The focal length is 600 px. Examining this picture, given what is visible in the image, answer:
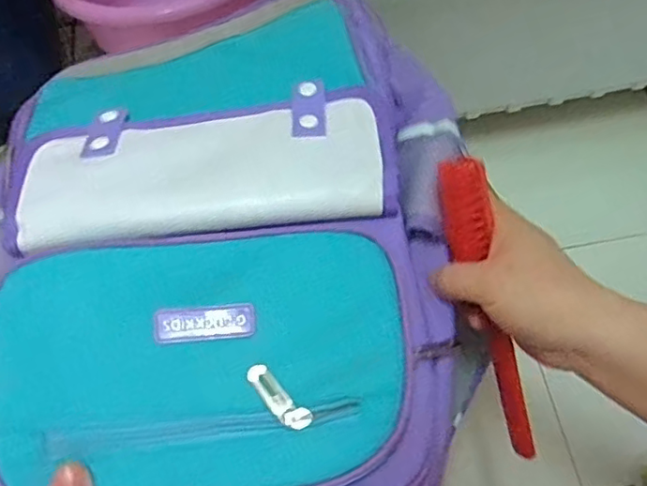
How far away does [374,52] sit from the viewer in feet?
1.48

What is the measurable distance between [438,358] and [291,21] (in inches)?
10.80

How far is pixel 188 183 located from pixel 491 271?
20.6 cm

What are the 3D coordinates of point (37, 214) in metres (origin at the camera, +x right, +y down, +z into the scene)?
(-0.186, -0.019, 0.387)

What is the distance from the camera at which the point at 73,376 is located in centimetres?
33.5

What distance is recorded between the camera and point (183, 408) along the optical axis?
0.34 meters

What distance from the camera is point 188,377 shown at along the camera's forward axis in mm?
345

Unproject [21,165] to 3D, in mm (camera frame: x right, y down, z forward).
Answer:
(-215, -55, 423)

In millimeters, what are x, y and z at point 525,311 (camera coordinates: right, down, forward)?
(117, 40, 346)

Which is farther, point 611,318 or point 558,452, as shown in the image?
point 558,452

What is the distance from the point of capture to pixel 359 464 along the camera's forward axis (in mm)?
330

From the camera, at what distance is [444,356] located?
0.38m

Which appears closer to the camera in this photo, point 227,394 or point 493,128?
point 227,394

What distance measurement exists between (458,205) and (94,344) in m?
0.24

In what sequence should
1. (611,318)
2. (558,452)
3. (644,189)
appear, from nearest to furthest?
(611,318)
(558,452)
(644,189)

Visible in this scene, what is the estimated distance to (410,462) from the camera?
354 millimetres

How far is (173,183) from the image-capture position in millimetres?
406

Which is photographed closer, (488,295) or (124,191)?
(488,295)

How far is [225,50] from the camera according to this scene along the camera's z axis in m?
0.47

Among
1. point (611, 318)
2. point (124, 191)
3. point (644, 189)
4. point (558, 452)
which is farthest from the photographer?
point (644, 189)

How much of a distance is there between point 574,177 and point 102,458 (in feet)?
2.61

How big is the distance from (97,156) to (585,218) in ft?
2.42

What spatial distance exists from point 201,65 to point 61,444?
0.966ft
